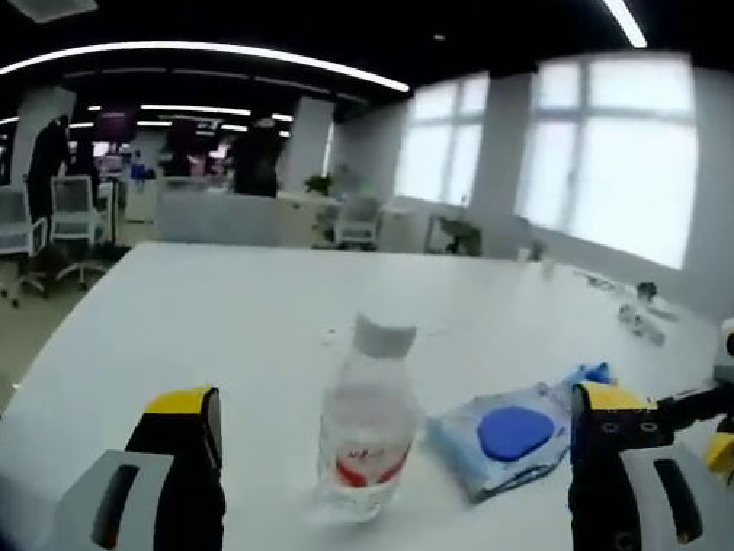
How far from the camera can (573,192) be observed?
6.999ft

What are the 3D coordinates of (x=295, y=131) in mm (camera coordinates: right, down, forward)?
(-1342, -2608, 5120)

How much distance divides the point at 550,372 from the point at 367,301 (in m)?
0.394

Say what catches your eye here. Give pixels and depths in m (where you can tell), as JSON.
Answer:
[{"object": "blue lid", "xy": [513, 436], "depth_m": 0.278}, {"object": "white table", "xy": [211, 323], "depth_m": 0.450}, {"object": "clear plastic water bottle", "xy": [364, 422]}]

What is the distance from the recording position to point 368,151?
17.369 ft

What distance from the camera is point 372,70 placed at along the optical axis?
3.801 meters

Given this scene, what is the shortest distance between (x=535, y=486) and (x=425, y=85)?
487.7 centimetres

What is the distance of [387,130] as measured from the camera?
188.84 inches

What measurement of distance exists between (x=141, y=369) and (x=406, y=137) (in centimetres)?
470.3

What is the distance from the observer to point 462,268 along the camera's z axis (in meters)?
1.107

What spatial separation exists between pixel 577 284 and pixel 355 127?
5.452 m

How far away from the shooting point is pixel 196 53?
309.1cm

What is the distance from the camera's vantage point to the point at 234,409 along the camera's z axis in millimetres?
288

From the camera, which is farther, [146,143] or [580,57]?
[146,143]

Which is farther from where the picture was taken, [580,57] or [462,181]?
[462,181]

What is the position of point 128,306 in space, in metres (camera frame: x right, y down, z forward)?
(-0.423, 0.059, 0.424)

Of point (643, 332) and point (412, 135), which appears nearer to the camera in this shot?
point (643, 332)

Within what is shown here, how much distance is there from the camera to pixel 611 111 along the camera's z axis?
5.537ft
